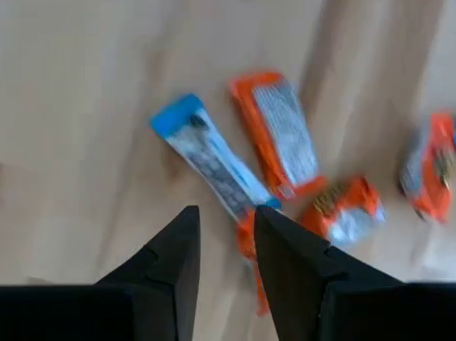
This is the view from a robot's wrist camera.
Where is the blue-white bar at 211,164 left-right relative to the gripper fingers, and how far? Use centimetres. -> left 0.5 centimetres
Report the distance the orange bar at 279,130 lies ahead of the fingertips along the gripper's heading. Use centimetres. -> roughly 10.3 centimetres
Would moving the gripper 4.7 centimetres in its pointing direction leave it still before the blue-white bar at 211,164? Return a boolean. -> true
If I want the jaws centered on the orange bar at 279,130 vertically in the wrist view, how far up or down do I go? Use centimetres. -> up 0.4 centimetres
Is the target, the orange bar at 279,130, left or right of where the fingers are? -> right
